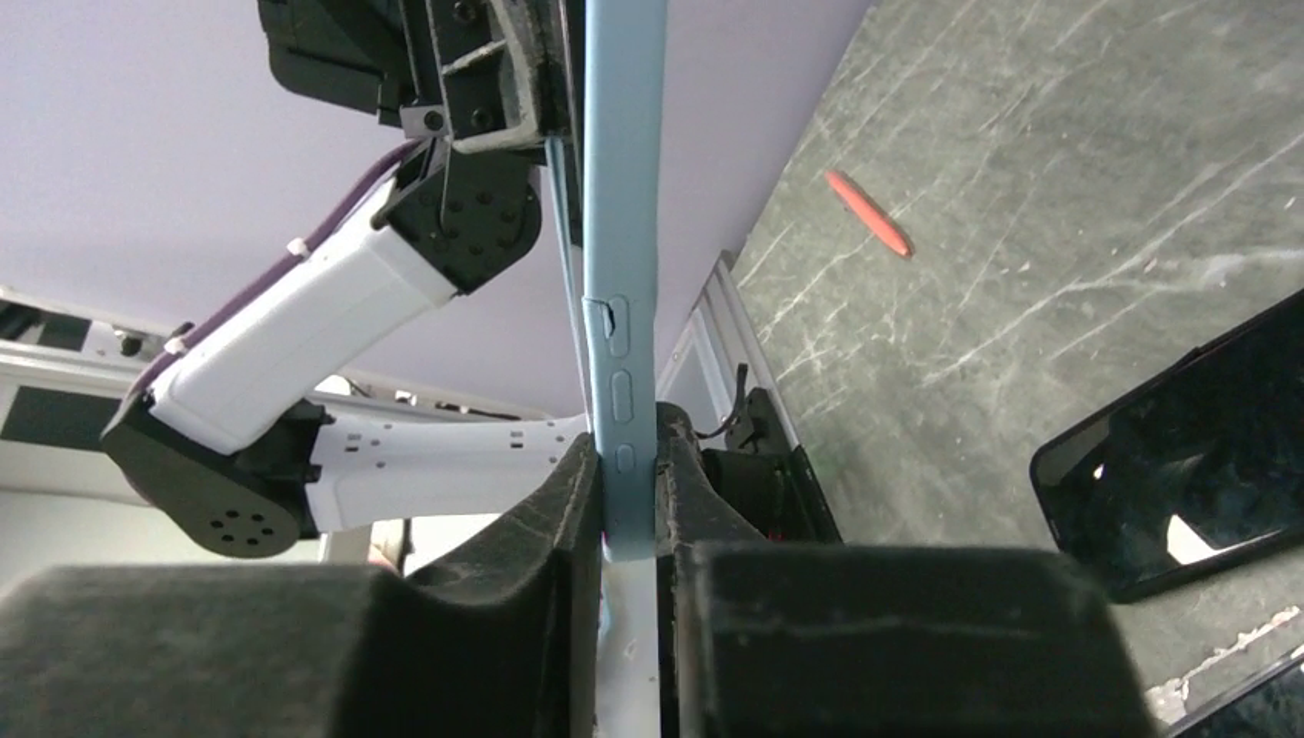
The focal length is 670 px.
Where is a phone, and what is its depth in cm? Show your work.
Location: (1170, 477)
Edge pixels: (1157, 377), (1257, 556)
Span in the image = √((1257 - 1157)² + (556 - 377)²) = 205 px
Actual span ≈ 7.5 cm
Depth = focal length · actual span / span in the image = 670 · 7.5 / 205 = 24.5 cm
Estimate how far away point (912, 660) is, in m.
0.031
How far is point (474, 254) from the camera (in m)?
0.322
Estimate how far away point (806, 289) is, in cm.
56.6
